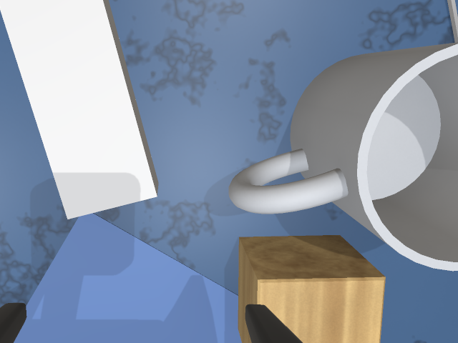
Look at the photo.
Operator: Tell me the up/down offset of the block at [81, 101] relative to the end effector's line of sight in the wrist image. Round it.
Robot: 6 cm up
Operator: how much do i slide the jaws over and up or down so they're lined up on the mug at [400, 154]
Round it.
Robot: 12 cm right, then 4 cm up
Operator: lateral delta fingertips to the block at [312, 287]
Round it.
Robot: 7 cm right
Operator: How far does the hand need to go straight ahead to be even with the block at [312, 287]? Round it.
Robot: 4 cm
Operator: What's the forward offset of the block at [81, 101] from the fingertips along the tool axis? Round it.
Robot: 6 cm
Operator: How far does the spot at pixel [56, 81] sit from the gripper fingertips? Round it.
Robot: 10 cm
Operator: What lateral and vertical jog brings the TCP onto the line toward the spot at pixel [50, 3]? Round it.
Robot: 4 cm left, then 10 cm up
Operator: The spot at pixel [38, 46] — how much sideways and how much up or down to line up? Round it.
Robot: 4 cm left, then 8 cm up
